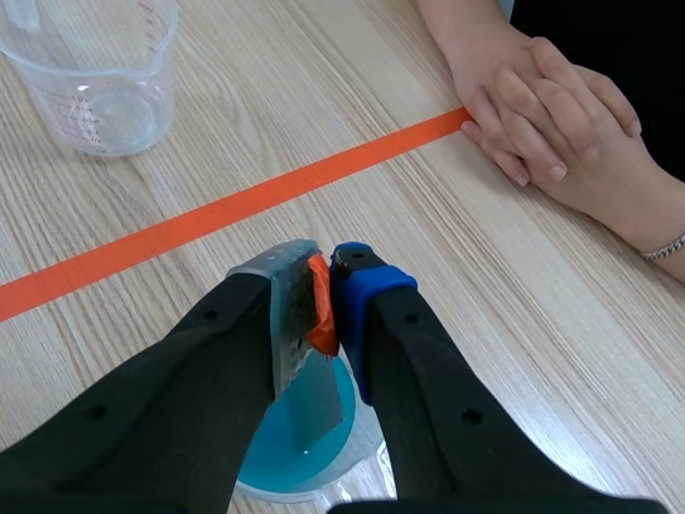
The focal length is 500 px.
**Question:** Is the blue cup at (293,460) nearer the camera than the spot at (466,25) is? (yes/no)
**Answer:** yes

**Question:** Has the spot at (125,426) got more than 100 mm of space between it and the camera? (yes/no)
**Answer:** no

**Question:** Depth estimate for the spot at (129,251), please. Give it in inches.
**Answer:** approx. 12.0 in

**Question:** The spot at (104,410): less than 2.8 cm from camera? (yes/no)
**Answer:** no

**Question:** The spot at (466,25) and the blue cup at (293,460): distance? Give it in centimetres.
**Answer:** approx. 37.1 cm

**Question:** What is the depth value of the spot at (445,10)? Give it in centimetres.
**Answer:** approx. 43.2 cm

